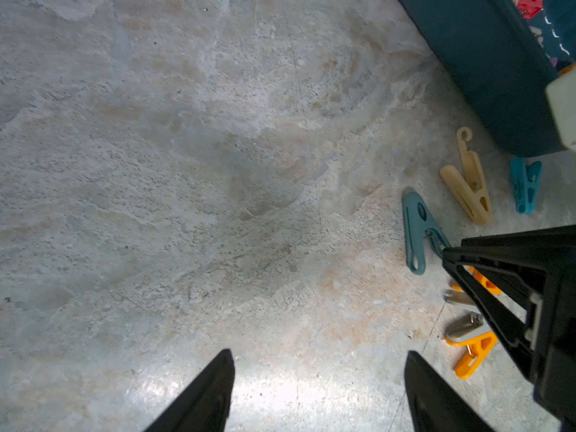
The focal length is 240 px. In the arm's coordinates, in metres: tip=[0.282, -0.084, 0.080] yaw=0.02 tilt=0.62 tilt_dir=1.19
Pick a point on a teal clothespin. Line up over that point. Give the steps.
Teal clothespin: at (419, 236)
Spot straight below the gripper: (291, 310)
Gap right in the picture: about 0.096 m
Gap up in the picture: about 0.046 m
Picture right, in the arm's axes = (cos(yaw), sin(yaw)) = (cos(0.02), sin(0.02)) = (1.000, 0.020)
Picture up, in the arm's axes = (-sin(yaw), cos(yaw)) = (-0.020, 1.000)
Move = gap right * picture right + gap up * picture up = 0.096 * (1.000, 0.020) + 0.046 * (-0.020, 1.000) = (0.095, 0.048) m
Goal = tip + move = (0.282, -0.084) + (0.095, 0.048) = (0.377, -0.036) m
Length of the move = sqrt(0.095^2 + 0.048^2) = 0.106 m
Lined up to begin with (within 0.02 m)? 0.106 >= 0.02, so no
